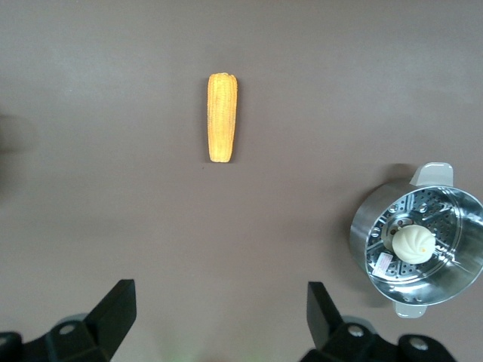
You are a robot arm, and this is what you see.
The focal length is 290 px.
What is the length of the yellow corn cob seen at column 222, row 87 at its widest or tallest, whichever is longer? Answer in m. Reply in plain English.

The longest side of the yellow corn cob seen at column 222, row 87 is approximately 0.151m.

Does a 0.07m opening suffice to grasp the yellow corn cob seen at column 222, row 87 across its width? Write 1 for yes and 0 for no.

1

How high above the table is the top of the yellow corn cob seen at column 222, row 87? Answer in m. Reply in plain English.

Measured up from the table, the highest point of the yellow corn cob seen at column 222, row 87 is at 0.046m.

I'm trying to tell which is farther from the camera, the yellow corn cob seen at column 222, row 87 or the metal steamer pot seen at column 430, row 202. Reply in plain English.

Out of the yellow corn cob seen at column 222, row 87 and the metal steamer pot seen at column 430, row 202, the one further from the camera is the metal steamer pot.

